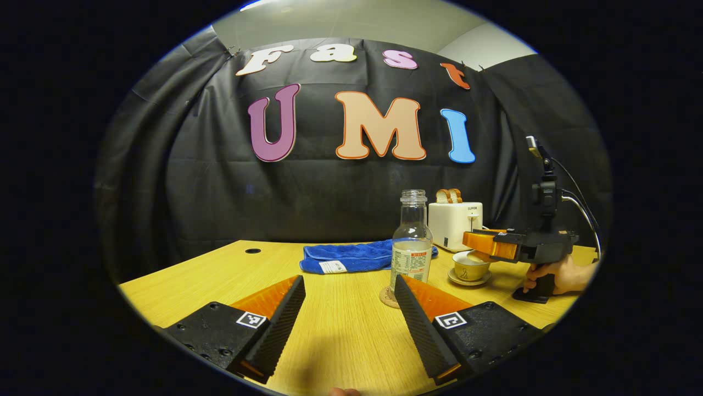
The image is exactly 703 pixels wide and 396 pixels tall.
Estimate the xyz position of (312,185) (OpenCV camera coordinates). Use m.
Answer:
(-0.136, -0.059, 0.609)

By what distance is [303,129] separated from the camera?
1.904 feet

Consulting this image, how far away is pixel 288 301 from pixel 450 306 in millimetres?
109

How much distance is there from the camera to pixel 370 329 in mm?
176

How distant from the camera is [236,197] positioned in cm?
57.4

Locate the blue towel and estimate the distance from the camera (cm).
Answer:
(351, 257), 43.5 cm

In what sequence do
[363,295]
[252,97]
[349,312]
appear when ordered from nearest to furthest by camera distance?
1. [349,312]
2. [363,295]
3. [252,97]

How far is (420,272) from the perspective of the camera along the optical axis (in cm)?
22.2

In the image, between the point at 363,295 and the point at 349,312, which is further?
the point at 363,295

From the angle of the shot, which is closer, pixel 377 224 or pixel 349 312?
pixel 349 312

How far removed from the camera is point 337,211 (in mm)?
633

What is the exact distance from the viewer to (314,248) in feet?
1.47

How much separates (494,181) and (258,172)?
3.553 ft

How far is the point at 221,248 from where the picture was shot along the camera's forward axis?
1.620 feet

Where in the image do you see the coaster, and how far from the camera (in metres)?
(388,297), 0.254 metres

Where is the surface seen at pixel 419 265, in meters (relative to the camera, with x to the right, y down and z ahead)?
(0.098, 0.106, 0.222)

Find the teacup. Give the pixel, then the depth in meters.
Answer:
(471, 269), 0.238 meters

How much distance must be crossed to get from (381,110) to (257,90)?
1.832ft

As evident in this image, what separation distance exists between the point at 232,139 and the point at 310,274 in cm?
64.4

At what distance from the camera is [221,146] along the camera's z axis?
54.9cm
